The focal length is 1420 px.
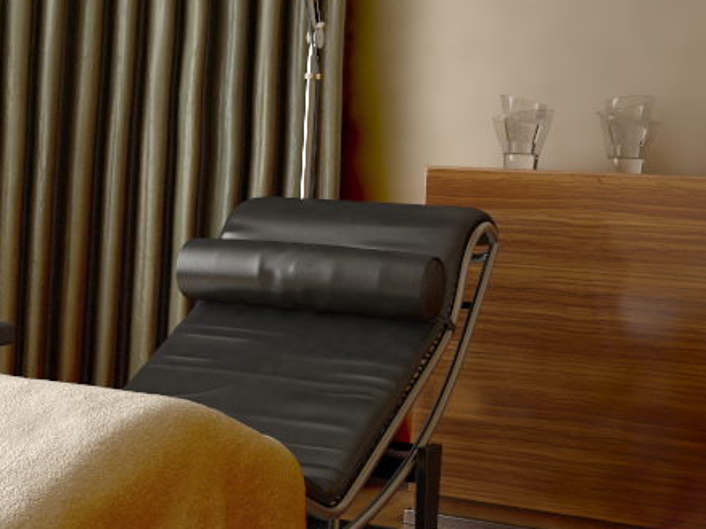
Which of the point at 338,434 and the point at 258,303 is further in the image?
the point at 258,303

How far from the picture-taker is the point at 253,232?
3060mm

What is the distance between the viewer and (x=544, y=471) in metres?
3.42

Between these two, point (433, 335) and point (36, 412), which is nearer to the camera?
point (36, 412)

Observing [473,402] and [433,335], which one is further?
[473,402]

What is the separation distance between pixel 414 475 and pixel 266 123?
4.54 ft

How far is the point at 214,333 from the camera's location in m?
2.91

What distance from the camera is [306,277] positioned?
111 inches

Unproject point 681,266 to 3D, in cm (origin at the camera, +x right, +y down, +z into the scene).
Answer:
(75, 0, 327)

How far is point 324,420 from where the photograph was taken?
2588 millimetres

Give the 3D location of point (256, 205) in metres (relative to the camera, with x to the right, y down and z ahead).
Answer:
(-0.21, -0.13, 3.13)

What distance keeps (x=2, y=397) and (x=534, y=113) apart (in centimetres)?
191

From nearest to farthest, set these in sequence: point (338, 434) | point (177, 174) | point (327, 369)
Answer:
point (338, 434)
point (327, 369)
point (177, 174)

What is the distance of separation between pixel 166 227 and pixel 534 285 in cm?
105

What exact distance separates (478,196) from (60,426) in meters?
1.81

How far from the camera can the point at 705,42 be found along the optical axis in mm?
3673

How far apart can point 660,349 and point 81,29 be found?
5.51 ft

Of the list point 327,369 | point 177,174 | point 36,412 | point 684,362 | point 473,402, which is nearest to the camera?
point 36,412

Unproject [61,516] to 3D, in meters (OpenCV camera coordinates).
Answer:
(-0.35, 0.30, 1.69)

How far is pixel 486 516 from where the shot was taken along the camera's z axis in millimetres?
3514

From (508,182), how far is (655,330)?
493 mm

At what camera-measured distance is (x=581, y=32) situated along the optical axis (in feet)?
12.5

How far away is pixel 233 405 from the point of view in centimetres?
268
